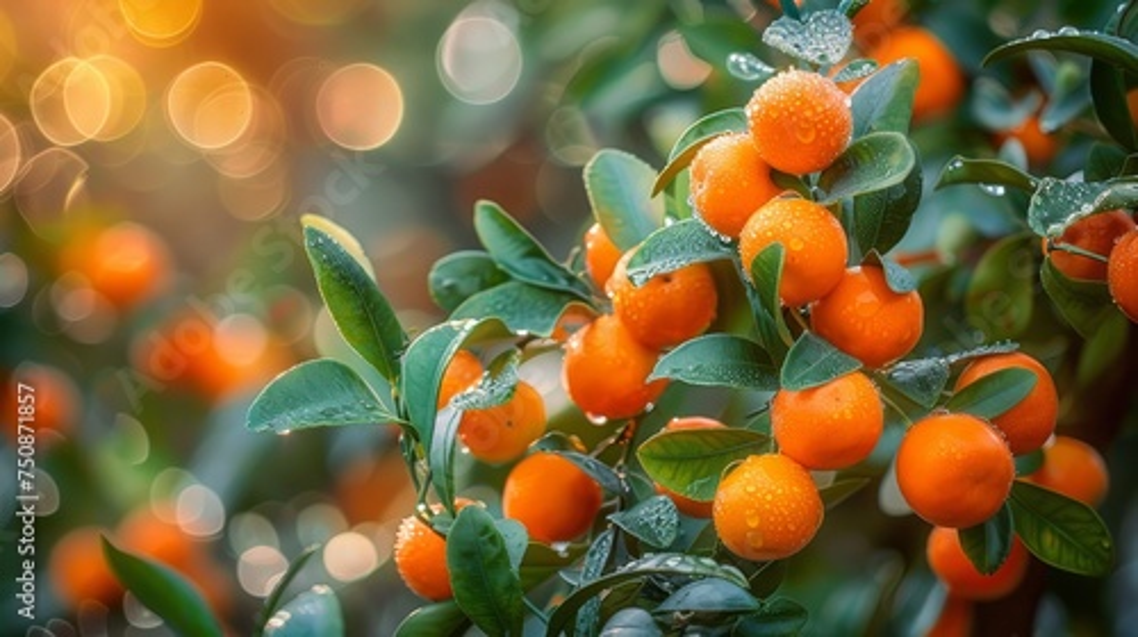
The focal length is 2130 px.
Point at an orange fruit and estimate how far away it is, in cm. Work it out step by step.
Position in the image: (954, 469)
Edges: (902, 442), (1007, 497)
Size in the image = sqrt((1007 - 902)^2 + (497 - 442)^2) = 119 px
Physical size ≈ 3.7 cm
Distance = focal length * physical size / size in the image = 2130 * 3.7 / 119 = 66.2 cm
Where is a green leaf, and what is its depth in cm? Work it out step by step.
Position in the image: (353, 296)
Edges: (308, 214), (394, 378)
Size in the image = sqrt((394 - 308)^2 + (378 - 214)^2) = 185 px
Physical size ≈ 6.2 cm
Distance = focal length * physical size / size in the image = 2130 * 6.2 / 185 = 71.4 cm
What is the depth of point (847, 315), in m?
0.666
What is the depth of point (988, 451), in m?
0.662
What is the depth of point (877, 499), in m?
0.943
